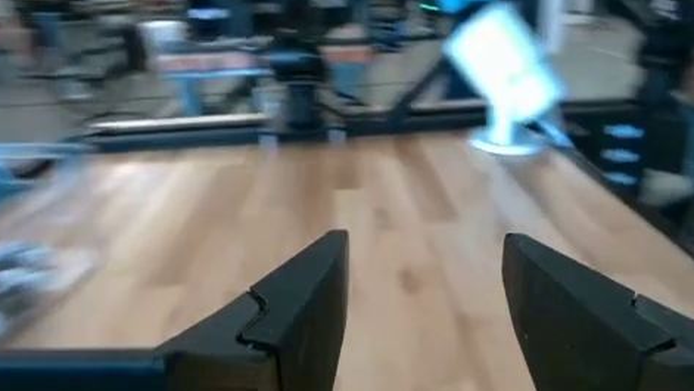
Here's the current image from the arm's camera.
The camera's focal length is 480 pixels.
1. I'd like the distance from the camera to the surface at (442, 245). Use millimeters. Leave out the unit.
457
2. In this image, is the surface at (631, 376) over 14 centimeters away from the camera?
nope
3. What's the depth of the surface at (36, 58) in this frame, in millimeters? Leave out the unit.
3976
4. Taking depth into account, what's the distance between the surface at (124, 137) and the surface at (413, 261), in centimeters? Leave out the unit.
57.4
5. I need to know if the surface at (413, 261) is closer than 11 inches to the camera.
nope
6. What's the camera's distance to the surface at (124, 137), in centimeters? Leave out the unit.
79.7
